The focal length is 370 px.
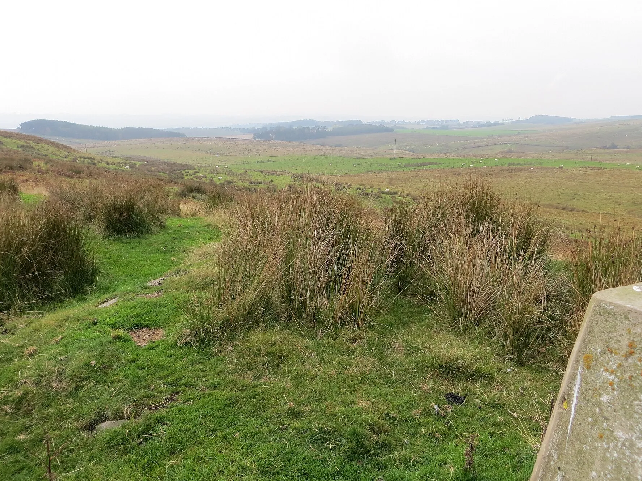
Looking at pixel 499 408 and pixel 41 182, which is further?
pixel 41 182

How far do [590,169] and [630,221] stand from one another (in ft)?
155

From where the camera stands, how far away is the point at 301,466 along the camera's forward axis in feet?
8.42

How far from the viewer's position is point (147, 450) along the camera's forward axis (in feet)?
8.72

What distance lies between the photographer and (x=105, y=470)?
8.18 ft

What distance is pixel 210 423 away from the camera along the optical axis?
2938 millimetres

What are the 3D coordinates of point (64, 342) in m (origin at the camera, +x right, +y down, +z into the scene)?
(-2.67, 1.07, 3.90)

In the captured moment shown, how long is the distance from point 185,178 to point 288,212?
30.5 metres

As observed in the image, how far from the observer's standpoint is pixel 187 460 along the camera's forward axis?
8.42 feet

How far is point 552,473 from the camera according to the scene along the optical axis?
49.1 inches

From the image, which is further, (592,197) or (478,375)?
(592,197)

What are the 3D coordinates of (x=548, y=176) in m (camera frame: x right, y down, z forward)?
(26.83, -7.57, 42.86)

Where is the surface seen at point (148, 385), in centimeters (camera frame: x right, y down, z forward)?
(-157, 132, 337)

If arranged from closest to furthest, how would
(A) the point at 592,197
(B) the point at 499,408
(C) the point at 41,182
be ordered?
(B) the point at 499,408 < (C) the point at 41,182 < (A) the point at 592,197

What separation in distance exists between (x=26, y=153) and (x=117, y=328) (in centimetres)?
4357

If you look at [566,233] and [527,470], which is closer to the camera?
[527,470]

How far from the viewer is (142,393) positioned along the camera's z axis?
3.24 metres

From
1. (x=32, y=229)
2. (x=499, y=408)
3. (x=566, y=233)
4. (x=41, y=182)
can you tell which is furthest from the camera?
(x=41, y=182)

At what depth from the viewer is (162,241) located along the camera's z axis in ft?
27.3

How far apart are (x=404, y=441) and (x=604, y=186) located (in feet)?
121

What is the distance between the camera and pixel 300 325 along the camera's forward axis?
4.49m

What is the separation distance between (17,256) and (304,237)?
12.2ft

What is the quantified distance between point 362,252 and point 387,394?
83.1 inches
